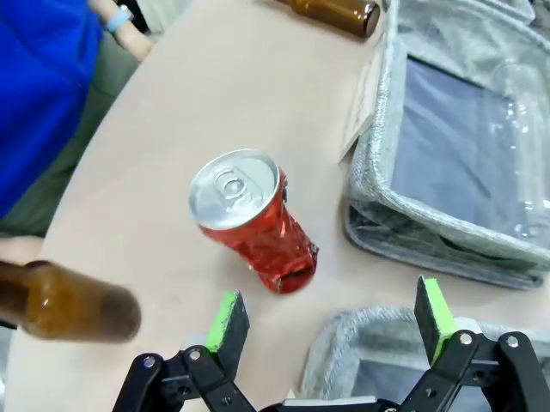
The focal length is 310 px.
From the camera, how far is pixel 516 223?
246 mm

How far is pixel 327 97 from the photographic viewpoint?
32.6 cm

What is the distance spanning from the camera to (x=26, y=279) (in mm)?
137

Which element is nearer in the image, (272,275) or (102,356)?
(272,275)

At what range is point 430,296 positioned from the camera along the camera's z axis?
11.1 cm

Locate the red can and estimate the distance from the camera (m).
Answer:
(253,219), 0.146 m

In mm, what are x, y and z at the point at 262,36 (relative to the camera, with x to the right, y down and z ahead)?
(-17, -235, 376)

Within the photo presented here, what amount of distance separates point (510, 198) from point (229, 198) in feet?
0.922

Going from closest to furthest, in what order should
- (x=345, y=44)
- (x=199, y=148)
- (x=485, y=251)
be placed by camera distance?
(x=485, y=251), (x=199, y=148), (x=345, y=44)

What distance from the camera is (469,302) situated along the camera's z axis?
0.757 feet

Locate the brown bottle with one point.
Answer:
(70, 300)

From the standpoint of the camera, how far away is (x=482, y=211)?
0.833 ft

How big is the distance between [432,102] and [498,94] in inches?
4.14

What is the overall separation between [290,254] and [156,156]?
0.657ft

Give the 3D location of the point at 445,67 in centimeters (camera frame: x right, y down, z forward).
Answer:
(20.9, -17.6, 31.5)

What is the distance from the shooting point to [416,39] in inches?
12.41

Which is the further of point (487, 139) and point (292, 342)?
point (487, 139)

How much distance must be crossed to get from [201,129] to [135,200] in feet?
0.341

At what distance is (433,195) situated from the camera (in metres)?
0.263
